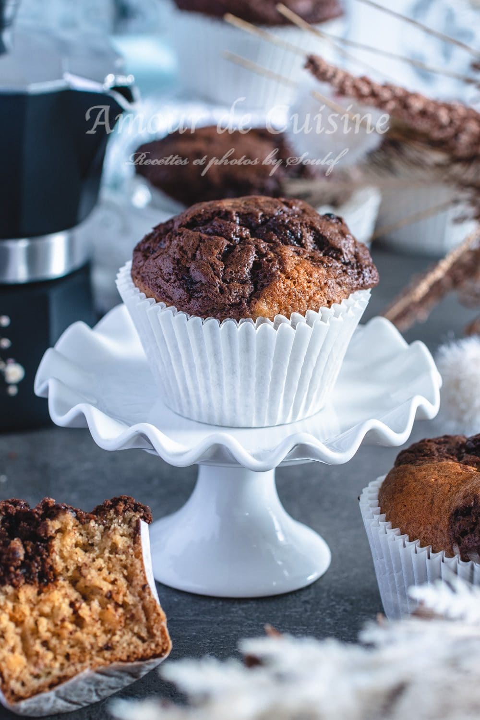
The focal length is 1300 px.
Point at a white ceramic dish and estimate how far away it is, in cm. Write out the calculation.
Position in the image: (237, 495)
Edges: (53, 417), (401, 443)
Span in pixels = √((401 - 53)² + (443 - 417)²) = 349 px
Physical span ≈ 10.7 cm
Depth = focal length · physical span / span in pixels = 1300 · 10.7 / 349 = 39.9 cm
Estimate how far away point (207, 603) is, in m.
0.388
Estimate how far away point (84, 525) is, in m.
0.352
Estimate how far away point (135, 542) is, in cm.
34.9
